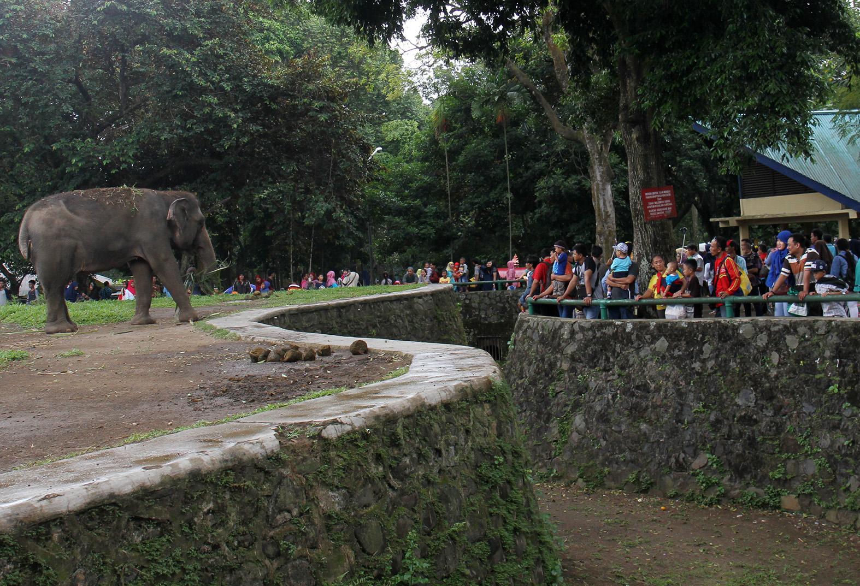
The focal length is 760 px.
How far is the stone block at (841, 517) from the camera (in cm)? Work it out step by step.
Opposite edges: (825, 514), (857, 518)
Physical span: about 31.2 cm
Span in the image = sqrt((857 - 825)^2 + (518 - 514)^2) = 32 px
Distance = focal length * physical span / span in the image = 760 * 31.2 / 32 = 741.0 cm
